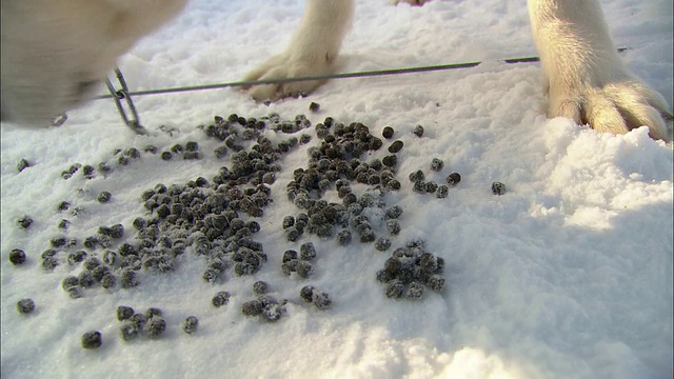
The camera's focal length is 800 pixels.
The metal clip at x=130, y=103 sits 645 mm from the camera.
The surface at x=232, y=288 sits 502 mm from the camera.
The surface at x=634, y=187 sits 505 mm from the camera.
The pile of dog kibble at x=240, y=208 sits 558 mm from the camera.
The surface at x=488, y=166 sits 551 mm from the camera.
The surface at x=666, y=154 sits 518 mm from the camera.
